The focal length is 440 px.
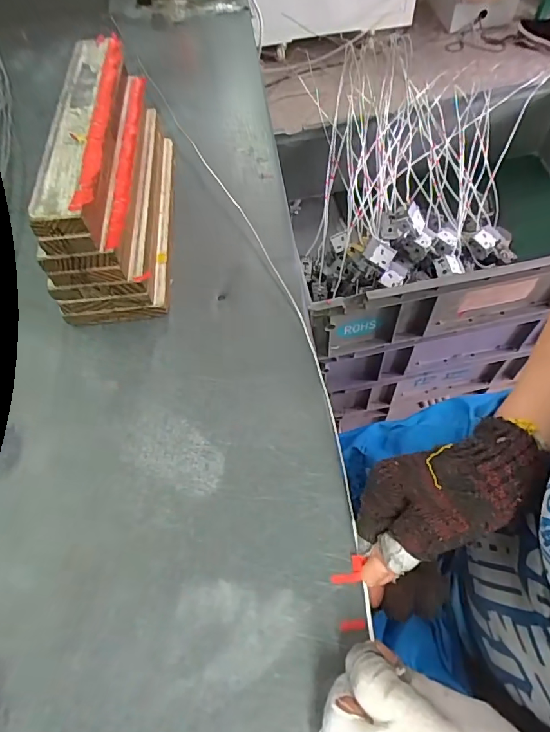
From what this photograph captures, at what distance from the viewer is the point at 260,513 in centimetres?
31.5

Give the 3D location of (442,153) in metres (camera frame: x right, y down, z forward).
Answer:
(0.277, -0.351, 0.719)

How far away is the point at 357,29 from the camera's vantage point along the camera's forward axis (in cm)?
177.4

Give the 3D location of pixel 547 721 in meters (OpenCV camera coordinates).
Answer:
(0.180, 0.235, 0.287)

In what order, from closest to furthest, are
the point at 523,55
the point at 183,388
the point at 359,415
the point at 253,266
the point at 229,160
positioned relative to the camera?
the point at 183,388, the point at 253,266, the point at 229,160, the point at 359,415, the point at 523,55

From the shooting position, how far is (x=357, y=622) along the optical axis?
0.912 feet

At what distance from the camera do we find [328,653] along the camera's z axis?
0.270 metres

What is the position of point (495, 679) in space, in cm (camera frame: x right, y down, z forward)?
(16.4, 23.3, 32.3)

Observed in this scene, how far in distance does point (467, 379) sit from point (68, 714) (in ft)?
2.759

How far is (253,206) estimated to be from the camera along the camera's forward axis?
1.505 feet

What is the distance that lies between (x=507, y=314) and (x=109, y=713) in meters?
0.684

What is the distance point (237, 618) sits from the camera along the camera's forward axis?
28.1cm

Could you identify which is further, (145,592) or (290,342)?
(290,342)

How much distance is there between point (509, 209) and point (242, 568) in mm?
792

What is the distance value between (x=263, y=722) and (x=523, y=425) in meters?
0.238

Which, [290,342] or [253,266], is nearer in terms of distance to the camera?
[290,342]

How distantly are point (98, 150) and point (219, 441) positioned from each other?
249 millimetres

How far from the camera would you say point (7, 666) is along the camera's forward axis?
275 mm

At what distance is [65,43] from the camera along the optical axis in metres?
0.708

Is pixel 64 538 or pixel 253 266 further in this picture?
pixel 253 266

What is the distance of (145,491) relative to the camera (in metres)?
0.326

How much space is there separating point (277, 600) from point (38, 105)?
2.355 feet

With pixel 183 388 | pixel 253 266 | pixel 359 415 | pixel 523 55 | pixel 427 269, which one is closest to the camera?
pixel 183 388
